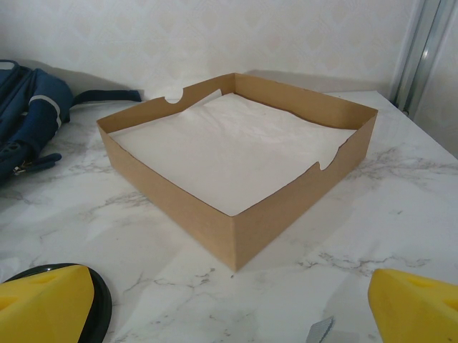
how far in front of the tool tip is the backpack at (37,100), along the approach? 28.2 cm
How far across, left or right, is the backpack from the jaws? 24.3 cm to the left
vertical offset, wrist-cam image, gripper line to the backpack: 1.0 cm up
